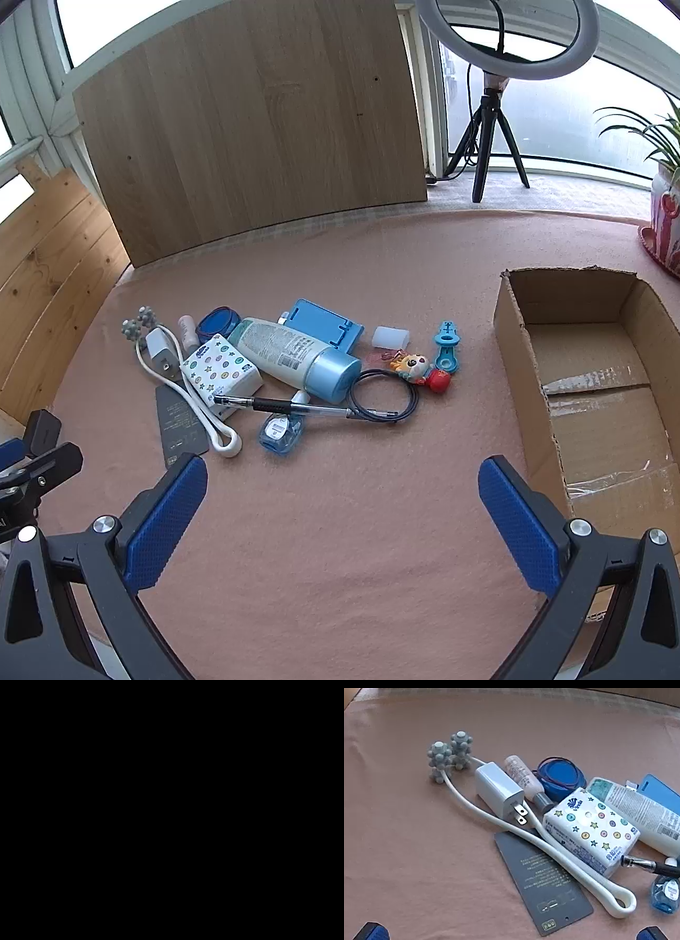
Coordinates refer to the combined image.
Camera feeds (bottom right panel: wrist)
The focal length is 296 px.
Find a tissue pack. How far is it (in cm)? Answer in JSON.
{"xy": [591, 830], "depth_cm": 25.6}
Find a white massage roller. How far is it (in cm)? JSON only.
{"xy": [541, 842], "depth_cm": 26.2}
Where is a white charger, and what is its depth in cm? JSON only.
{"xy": [500, 791], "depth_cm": 26.8}
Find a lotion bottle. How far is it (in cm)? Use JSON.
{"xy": [652, 816], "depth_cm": 27.3}
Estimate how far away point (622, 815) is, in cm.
27.6
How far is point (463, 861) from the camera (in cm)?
26.0
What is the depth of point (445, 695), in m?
0.386
